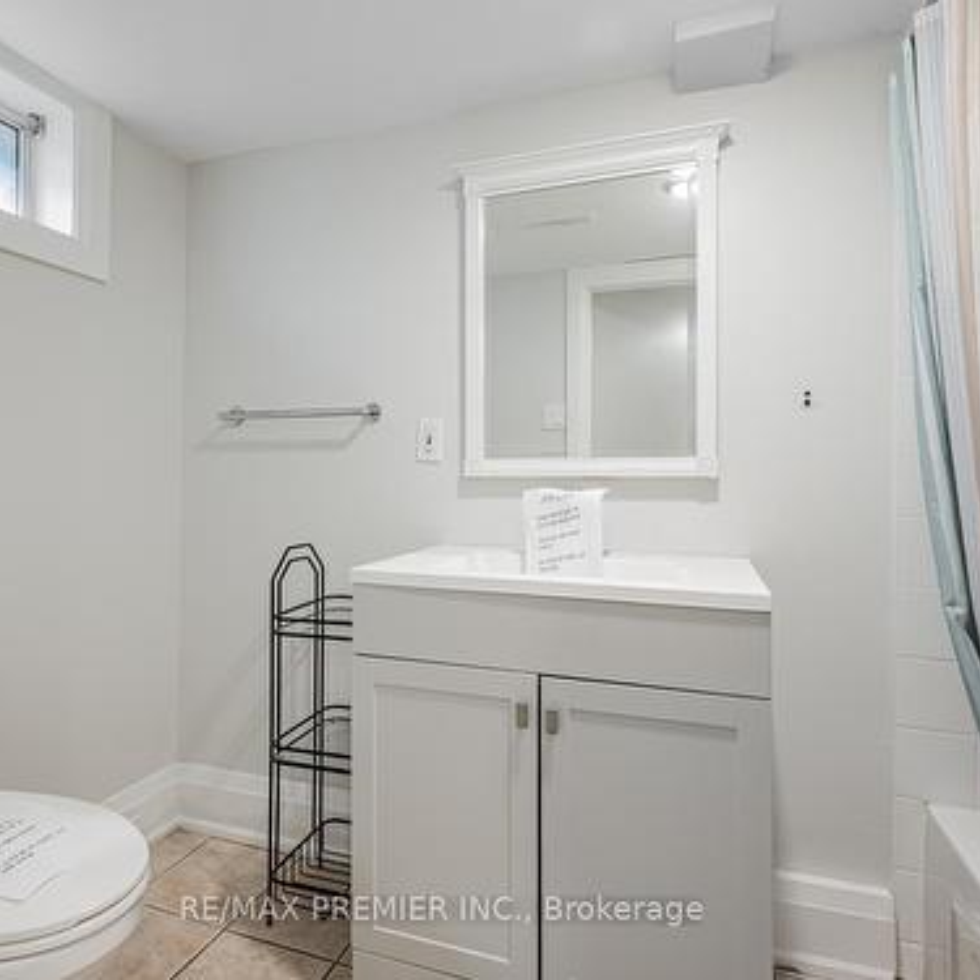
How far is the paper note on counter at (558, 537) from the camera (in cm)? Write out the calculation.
Opposite edges: (562, 489), (562, 575)
Real size ≈ 21.7 cm
Size in pixels = 575 − 489 = 86 px
Focal length ≈ 670 px
Depth = focal length × real size / size in pixels = 670 × 21.7 / 86 = 169.1 cm
